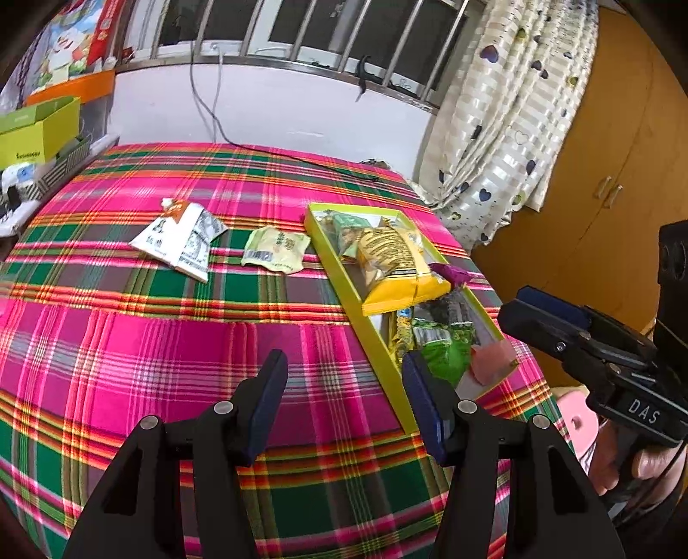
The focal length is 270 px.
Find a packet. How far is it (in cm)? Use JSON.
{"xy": [278, 251], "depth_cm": 26.3}
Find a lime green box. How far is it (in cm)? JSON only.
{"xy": [366, 329], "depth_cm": 22.3}
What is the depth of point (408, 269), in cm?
21.8
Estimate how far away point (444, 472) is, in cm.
16.7
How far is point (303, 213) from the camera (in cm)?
36.6
